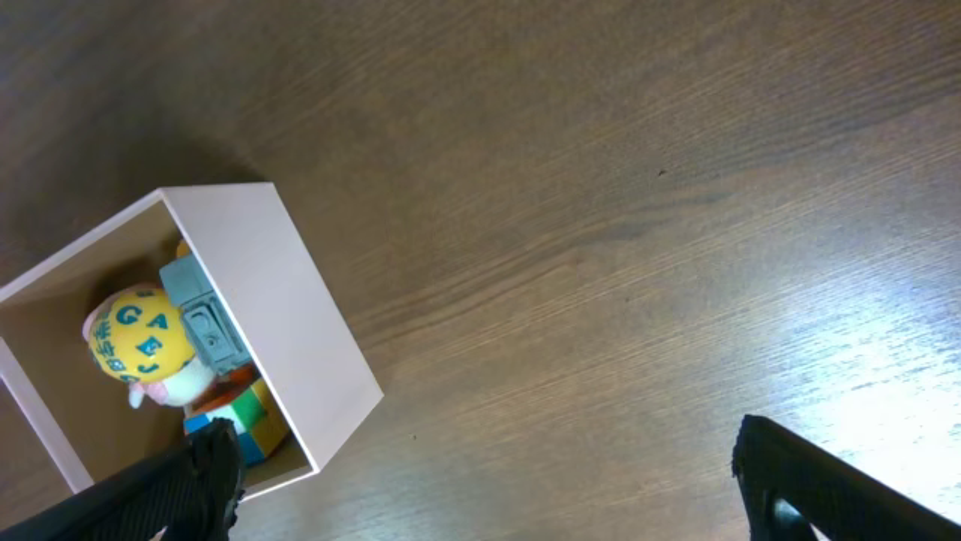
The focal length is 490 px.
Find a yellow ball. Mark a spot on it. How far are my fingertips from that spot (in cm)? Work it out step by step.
Where the fingertips would meet: at (475, 447), depth ~ 9.5 cm
Yellow ball: at (138, 343), depth ~ 31.9 cm
Forward = object depth - fingertip depth = 31.9 - 9.5 = 22.4 cm
Right of the fingertips ~ -22.2 cm
Down from the fingertips ~ 1.4 cm
Straight-line distance = sqrt(forward**2 + right**2 + down**2) = sqrt(22.4**2 + (-22.2)**2 + 1.4**2) = 31.6 cm
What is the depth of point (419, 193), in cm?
34.8
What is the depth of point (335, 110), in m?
0.35
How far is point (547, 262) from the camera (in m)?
0.34
